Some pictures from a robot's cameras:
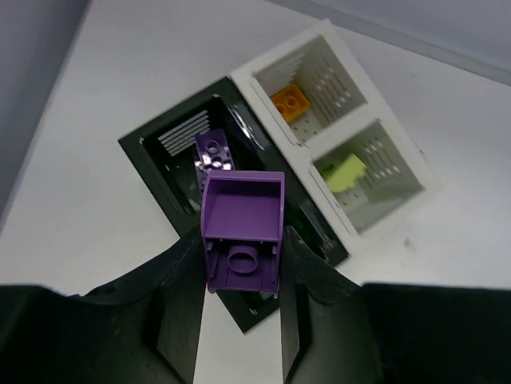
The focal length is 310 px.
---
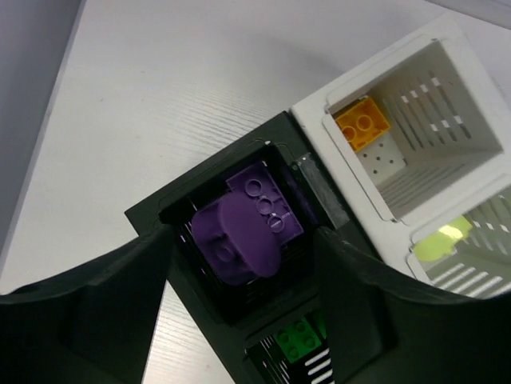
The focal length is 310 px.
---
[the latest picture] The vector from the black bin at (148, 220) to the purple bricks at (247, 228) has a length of 64 mm.
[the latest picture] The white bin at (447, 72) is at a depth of 178 mm.
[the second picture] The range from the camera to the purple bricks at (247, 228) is 205 mm.
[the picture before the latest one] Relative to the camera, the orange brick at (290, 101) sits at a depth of 358 mm.
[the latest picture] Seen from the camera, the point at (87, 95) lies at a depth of 298 mm.
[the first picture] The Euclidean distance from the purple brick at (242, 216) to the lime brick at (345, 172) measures 218 mm.
